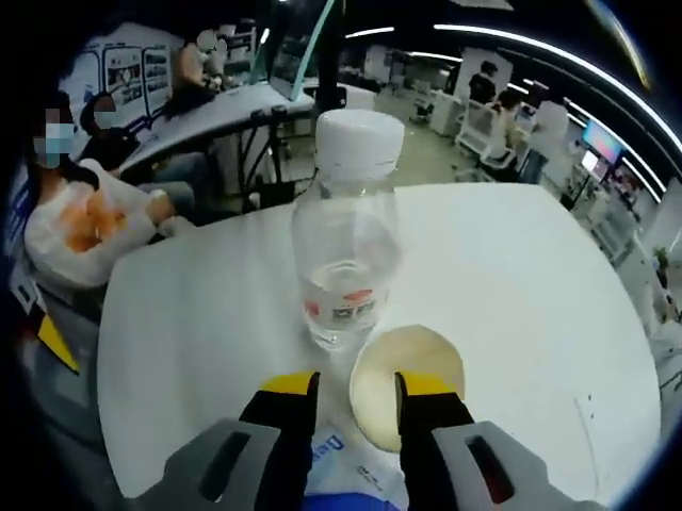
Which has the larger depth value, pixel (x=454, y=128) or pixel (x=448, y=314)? pixel (x=454, y=128)
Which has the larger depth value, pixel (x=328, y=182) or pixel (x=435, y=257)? pixel (x=435, y=257)
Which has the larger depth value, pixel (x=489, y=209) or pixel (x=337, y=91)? pixel (x=489, y=209)
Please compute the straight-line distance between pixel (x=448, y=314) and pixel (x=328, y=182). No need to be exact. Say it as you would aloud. twenty centimetres
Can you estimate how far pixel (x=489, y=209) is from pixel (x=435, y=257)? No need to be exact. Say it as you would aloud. twenty-two centimetres
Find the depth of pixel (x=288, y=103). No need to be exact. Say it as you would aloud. twenty centimetres
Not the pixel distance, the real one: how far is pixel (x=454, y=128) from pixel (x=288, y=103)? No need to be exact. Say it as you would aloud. three hundred sixty centimetres
